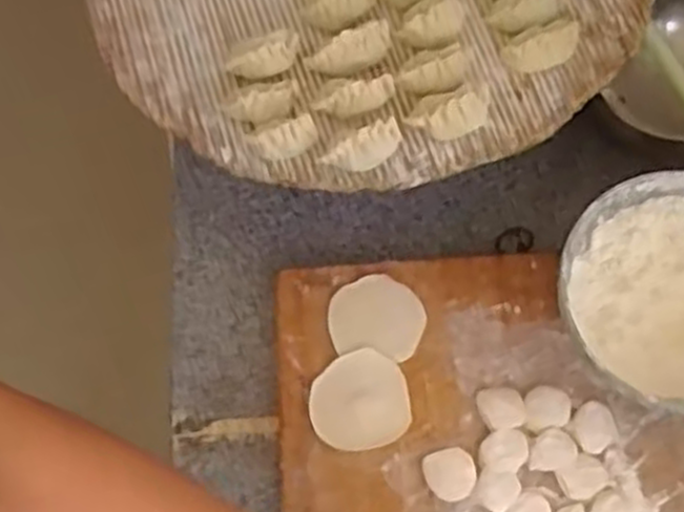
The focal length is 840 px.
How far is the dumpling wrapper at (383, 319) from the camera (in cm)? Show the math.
Edges: (327, 318), (427, 318)
Real span ≈ 7.6 cm
Span in pixels = 427 − 327 = 100 px
Depth = focal length × real span ÷ span in pixels = 840 × 7.6 ÷ 100 = 63.8 cm
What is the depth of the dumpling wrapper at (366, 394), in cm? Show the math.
Edges: (360, 349), (359, 452)
Real span ≈ 7.6 cm
Span in pixels = √((360 − 359)² + (452 − 349)²) = 103 px
Depth = focal length × real span ÷ span in pixels = 840 × 7.6 ÷ 103 = 62.0 cm
